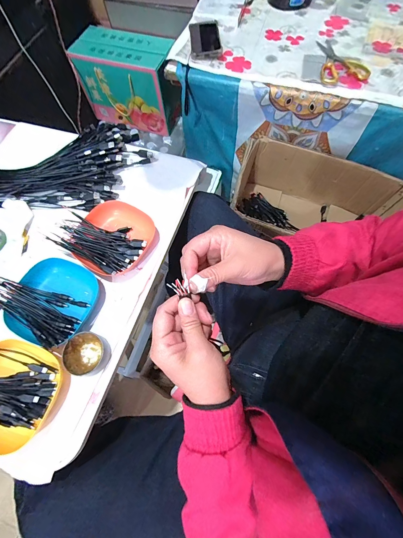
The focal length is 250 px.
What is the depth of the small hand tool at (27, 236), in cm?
50.4
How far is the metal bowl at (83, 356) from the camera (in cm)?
39.9
